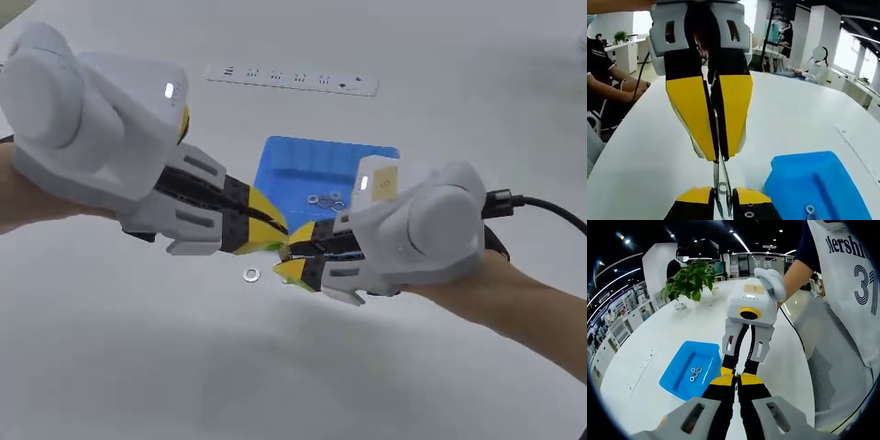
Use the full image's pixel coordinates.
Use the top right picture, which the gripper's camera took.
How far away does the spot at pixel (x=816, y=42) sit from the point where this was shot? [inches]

131.4

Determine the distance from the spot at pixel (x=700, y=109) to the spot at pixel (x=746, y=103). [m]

0.026

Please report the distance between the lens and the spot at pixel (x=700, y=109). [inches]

2.9

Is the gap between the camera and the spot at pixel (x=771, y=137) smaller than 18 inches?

Yes.

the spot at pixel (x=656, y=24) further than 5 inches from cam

No.

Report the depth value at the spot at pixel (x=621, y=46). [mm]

2147

